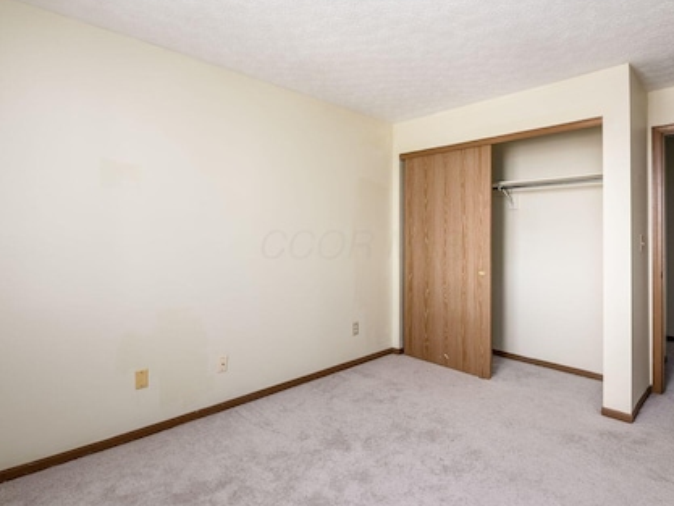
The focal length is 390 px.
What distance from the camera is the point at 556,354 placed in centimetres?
358

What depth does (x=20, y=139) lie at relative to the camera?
2119 millimetres

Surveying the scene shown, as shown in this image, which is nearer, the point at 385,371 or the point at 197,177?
the point at 197,177

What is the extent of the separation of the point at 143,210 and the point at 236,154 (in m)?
0.77

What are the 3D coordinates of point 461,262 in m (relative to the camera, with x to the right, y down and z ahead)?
(1.17, 0.09, 3.57)

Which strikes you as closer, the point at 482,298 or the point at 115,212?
the point at 115,212

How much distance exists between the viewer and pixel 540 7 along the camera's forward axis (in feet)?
6.23

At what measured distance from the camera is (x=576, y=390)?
3.05 meters

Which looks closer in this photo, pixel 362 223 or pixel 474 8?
pixel 474 8

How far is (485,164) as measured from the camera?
333 centimetres

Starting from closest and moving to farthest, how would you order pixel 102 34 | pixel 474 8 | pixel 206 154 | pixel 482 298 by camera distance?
pixel 474 8 < pixel 102 34 < pixel 206 154 < pixel 482 298

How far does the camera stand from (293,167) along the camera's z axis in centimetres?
325

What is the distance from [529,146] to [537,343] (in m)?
1.92

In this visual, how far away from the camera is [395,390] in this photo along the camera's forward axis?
318 cm

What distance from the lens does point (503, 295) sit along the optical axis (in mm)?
3946

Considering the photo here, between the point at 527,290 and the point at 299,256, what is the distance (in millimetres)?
2264

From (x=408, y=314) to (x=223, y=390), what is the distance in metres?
1.97

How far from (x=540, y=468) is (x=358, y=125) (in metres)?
3.07

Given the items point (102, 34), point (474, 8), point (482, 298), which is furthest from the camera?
point (482, 298)

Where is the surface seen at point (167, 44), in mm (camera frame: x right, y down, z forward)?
(-1046, -1306, 2496)

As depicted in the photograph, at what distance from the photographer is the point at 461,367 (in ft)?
11.8

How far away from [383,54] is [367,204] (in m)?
1.59

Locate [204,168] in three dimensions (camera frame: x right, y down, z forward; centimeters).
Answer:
(-90, -59, 277)
